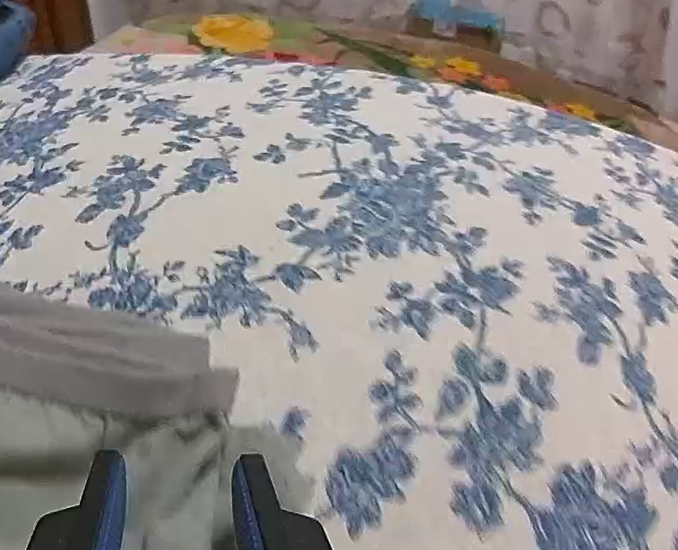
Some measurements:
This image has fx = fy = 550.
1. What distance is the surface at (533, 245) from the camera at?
9.7 in.
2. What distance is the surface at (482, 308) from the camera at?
8.4 in.
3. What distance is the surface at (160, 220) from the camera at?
9.4 in.
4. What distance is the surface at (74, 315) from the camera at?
6.1 in.
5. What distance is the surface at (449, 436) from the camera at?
6.7 in.
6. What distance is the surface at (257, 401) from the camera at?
6.8 in.
